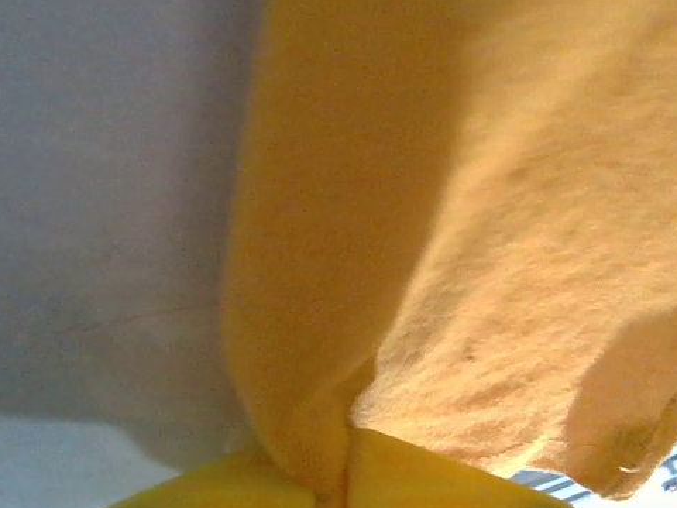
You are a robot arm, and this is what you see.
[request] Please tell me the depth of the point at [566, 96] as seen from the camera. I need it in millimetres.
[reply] 85mm
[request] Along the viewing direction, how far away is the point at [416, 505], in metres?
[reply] 0.070m
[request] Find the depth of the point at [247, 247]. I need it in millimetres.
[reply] 71mm
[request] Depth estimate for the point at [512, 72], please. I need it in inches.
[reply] 3.0in
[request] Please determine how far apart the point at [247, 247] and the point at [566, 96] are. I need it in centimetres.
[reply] 5.4cm
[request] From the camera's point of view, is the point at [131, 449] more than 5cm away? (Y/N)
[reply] Y
